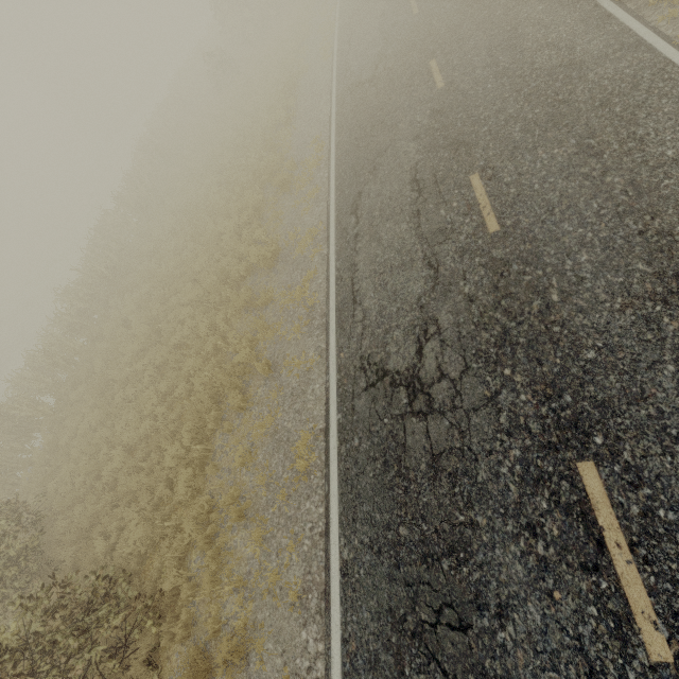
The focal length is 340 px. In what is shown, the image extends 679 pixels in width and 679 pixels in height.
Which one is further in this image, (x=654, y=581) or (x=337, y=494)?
(x=337, y=494)

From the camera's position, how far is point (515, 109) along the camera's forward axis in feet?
24.4

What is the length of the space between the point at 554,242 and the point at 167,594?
31.3ft

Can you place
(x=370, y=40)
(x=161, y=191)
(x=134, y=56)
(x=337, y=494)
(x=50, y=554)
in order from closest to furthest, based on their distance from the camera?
(x=337, y=494) → (x=50, y=554) → (x=370, y=40) → (x=161, y=191) → (x=134, y=56)

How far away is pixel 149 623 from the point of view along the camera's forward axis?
6309 mm

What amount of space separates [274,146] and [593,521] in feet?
51.2

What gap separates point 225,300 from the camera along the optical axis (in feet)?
36.2

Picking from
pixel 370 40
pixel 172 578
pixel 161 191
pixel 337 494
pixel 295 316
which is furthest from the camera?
pixel 161 191

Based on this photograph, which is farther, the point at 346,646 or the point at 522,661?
the point at 346,646

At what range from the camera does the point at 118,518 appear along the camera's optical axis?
8695mm

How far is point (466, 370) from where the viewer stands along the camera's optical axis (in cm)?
536

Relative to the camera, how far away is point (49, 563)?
9.15m

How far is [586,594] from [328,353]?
17.2 feet

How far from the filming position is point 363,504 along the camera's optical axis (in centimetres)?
535

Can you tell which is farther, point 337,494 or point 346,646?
point 337,494

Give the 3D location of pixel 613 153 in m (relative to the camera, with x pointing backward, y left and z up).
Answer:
(-5.74, -4.64, 3.15)

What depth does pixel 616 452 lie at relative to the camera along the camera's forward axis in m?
3.95

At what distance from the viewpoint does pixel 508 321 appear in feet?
17.5
